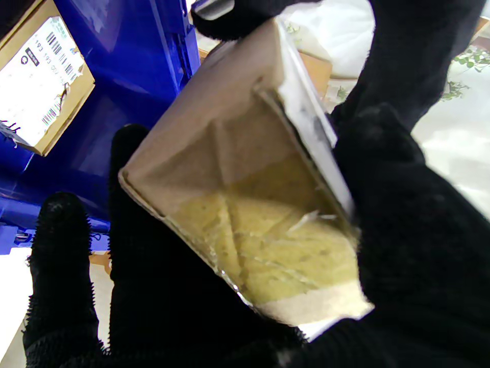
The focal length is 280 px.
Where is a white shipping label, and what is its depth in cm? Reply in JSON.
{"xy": [22, 97], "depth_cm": 24.2}
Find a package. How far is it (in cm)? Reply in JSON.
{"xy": [10, 68], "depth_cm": 22.2}
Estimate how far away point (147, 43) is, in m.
0.26
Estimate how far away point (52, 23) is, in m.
0.24
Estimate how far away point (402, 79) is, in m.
0.12
